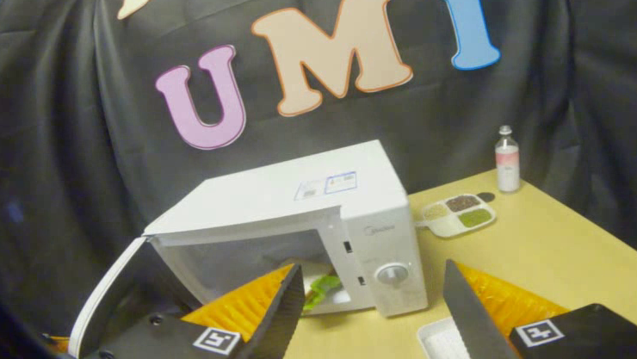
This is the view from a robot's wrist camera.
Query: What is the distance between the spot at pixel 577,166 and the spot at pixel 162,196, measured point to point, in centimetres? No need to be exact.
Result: 137 cm
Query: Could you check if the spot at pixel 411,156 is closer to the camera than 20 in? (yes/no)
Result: no
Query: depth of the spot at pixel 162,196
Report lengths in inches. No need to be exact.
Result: 32 in
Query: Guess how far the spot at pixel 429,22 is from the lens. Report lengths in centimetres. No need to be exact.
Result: 56 cm
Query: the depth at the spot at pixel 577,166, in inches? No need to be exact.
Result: 23 in
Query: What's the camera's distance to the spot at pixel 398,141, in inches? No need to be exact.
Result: 28 in
